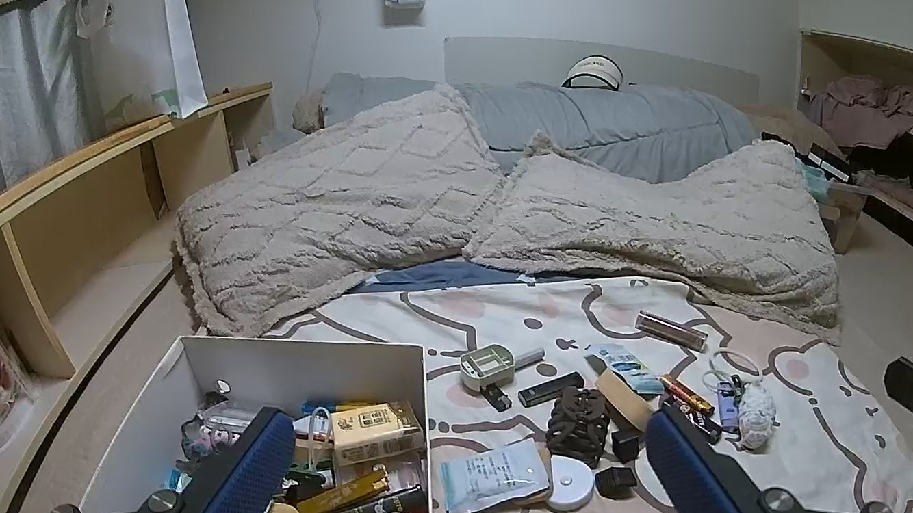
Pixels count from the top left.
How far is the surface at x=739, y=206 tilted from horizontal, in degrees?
24
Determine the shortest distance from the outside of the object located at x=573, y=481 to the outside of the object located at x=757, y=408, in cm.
18.0
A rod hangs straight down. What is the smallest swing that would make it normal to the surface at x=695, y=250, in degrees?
17
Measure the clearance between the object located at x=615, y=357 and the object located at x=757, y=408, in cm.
7.1
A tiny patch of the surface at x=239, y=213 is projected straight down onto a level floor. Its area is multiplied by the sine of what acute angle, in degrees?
71
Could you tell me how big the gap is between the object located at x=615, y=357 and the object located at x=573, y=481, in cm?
11.8
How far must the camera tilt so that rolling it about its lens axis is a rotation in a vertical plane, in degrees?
27
